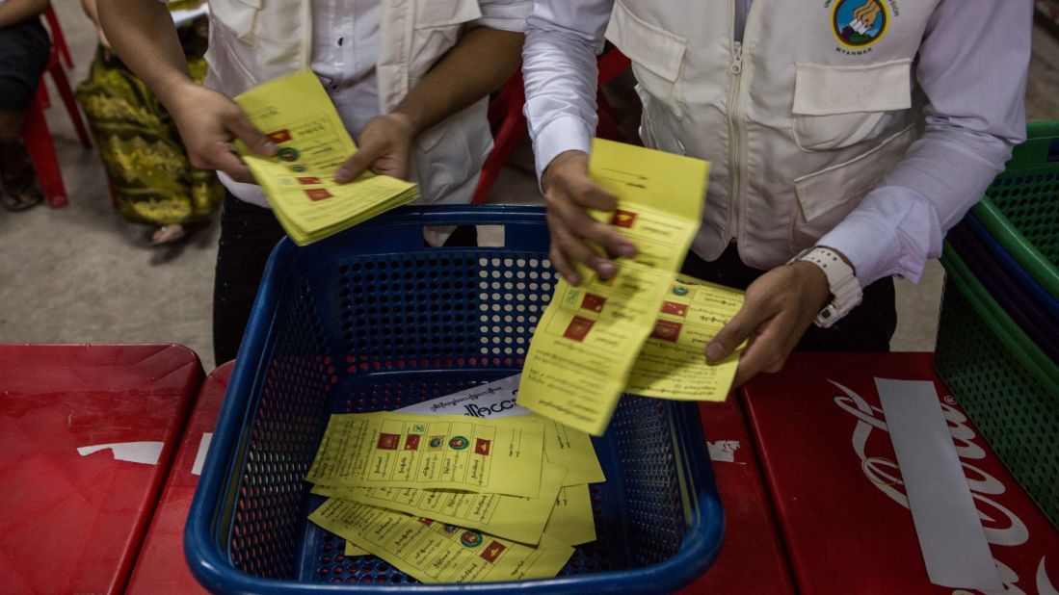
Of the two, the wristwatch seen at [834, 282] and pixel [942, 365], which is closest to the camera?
wristwatch seen at [834, 282]

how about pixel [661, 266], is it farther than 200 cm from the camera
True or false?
False

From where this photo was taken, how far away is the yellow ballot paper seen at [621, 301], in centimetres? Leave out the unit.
96.1

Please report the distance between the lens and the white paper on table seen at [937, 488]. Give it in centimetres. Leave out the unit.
104.8

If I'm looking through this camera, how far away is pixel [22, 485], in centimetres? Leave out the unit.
104.3

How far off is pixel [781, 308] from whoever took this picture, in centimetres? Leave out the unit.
93.0

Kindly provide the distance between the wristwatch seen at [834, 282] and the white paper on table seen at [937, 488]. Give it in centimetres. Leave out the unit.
21.8

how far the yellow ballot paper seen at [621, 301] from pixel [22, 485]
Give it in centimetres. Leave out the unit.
49.9

